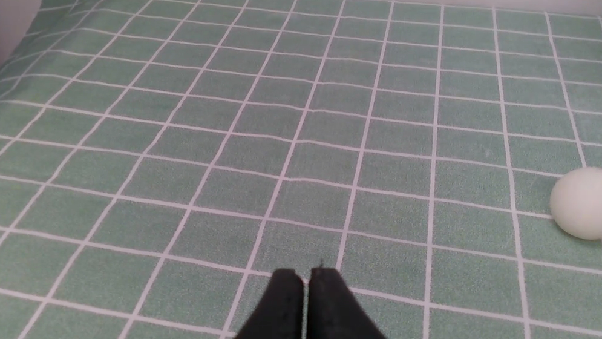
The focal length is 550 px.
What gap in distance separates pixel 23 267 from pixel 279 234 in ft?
0.438

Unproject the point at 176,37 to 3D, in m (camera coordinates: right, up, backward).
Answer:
(-0.104, 0.110, -0.458)

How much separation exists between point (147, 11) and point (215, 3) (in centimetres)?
6.1

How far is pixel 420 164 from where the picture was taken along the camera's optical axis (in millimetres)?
342

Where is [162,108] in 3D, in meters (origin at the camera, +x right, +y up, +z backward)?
(-0.098, 0.043, -0.384)

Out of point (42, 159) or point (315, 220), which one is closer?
point (315, 220)

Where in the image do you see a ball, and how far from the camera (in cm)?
(590, 203), 28.4 cm

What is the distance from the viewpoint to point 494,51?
44.2 centimetres

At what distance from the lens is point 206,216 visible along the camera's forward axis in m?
0.308

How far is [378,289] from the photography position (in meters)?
0.273

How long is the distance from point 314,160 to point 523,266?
0.134 m

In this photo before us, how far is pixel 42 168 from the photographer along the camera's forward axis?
0.336 m

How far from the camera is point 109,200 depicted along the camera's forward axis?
31.8 cm

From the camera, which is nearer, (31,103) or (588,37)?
(31,103)

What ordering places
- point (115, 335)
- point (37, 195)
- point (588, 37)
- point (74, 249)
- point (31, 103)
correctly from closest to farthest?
1. point (115, 335)
2. point (74, 249)
3. point (37, 195)
4. point (31, 103)
5. point (588, 37)

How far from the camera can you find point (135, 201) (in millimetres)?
317

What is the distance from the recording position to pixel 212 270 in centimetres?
28.1

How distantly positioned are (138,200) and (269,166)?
0.266ft
